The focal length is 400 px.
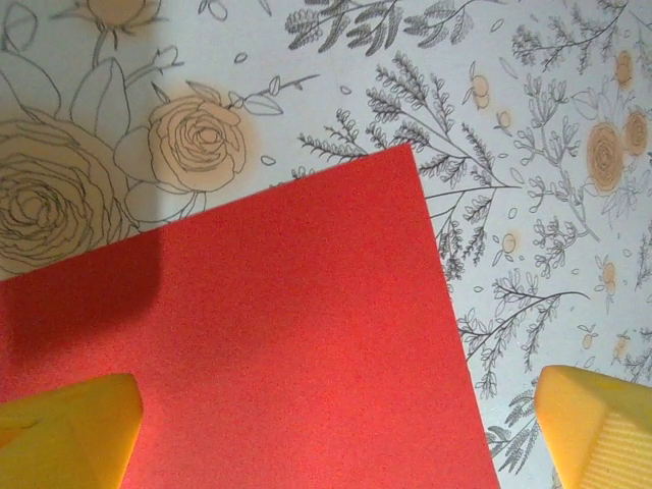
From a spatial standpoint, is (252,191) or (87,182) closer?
(87,182)

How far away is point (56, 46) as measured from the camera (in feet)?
0.30

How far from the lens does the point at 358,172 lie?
0.446ft

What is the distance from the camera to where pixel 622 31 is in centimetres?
22.6

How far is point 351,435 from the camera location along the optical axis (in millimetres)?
138

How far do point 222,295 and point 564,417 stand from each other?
8.9 cm

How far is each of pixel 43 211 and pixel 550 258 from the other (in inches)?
8.11

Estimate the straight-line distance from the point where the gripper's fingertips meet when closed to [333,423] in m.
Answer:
0.05

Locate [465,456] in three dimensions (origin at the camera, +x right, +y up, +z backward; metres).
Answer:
(0.058, -0.091, -0.169)

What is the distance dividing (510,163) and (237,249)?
131mm

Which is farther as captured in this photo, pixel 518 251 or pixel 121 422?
pixel 518 251

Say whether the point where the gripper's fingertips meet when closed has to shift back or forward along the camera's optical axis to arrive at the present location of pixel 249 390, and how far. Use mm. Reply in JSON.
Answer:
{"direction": "forward", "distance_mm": 25}

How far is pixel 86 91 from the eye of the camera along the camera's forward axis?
95 millimetres

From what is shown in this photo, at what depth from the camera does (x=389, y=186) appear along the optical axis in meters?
0.14

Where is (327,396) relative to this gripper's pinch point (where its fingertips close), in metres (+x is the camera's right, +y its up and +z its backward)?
(-0.002, -0.016, -0.039)

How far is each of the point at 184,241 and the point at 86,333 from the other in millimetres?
32

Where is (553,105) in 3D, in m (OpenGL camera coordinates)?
(0.110, 0.069, -0.194)

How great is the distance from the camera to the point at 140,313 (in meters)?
0.10

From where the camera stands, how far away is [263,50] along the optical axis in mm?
117

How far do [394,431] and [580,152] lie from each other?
0.17 metres

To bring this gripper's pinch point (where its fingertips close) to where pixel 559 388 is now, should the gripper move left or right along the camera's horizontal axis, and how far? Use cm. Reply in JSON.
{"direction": "right", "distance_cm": 4.8}

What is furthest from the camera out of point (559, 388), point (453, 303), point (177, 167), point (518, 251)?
point (518, 251)

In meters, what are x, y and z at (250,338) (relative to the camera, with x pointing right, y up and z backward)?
(-0.024, -0.028, -0.118)

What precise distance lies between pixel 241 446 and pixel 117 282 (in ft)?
0.20

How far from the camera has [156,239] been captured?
0.341ft

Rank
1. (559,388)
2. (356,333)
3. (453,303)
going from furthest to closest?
(453,303)
(356,333)
(559,388)

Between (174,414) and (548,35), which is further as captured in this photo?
(548,35)
